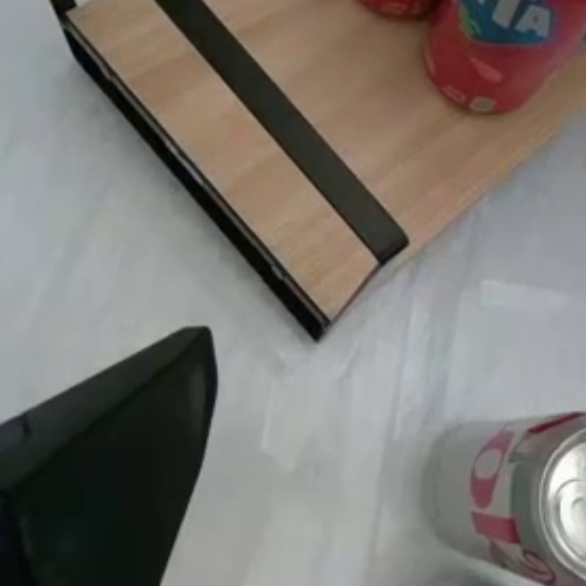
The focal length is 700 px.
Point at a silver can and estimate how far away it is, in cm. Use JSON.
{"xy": [572, 501], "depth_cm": 24.5}
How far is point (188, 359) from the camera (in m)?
0.09
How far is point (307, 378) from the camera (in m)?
0.35
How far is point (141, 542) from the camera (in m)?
0.08
